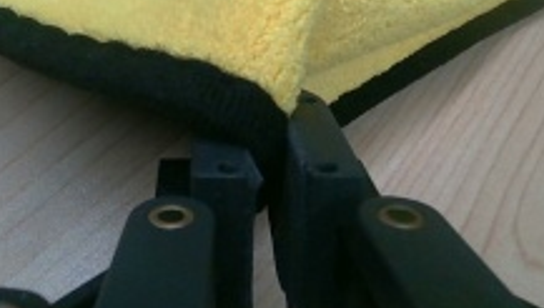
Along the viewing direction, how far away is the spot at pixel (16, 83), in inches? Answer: 5.3in
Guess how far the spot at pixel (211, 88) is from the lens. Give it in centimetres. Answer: 9.3cm
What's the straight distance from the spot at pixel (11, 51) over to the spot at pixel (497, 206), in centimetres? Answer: 12.1cm
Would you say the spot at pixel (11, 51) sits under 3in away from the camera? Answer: nope
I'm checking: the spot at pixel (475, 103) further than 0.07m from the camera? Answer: yep
